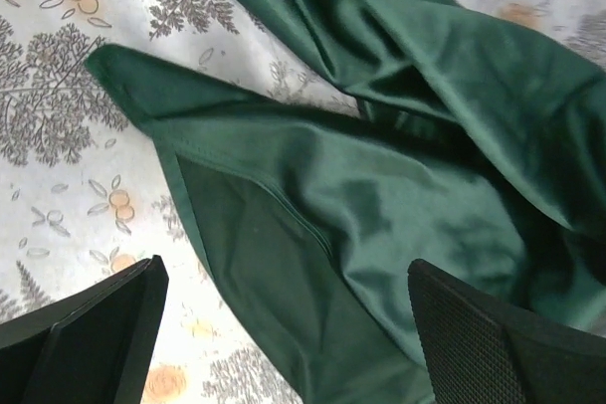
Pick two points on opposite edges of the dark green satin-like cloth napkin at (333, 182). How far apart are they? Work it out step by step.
Real size: about 22.1 cm
Edges: (202, 260), (563, 47)
Apparent size = sqrt((563 - 202)^2 + (260 - 47)^2) = 419 px
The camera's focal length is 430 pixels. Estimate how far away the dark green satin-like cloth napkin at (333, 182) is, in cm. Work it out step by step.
Distance from the camera = focal length * real size / apparent size = 430 * 22.1 / 419 = 22.7 cm
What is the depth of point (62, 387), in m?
0.083
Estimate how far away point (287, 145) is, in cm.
20.0
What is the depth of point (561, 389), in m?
0.064
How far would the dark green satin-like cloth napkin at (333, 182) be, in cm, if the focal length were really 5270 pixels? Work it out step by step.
Distance from the camera = focal length * real size / apparent size = 5270 * 22.1 / 419 = 278.0 cm
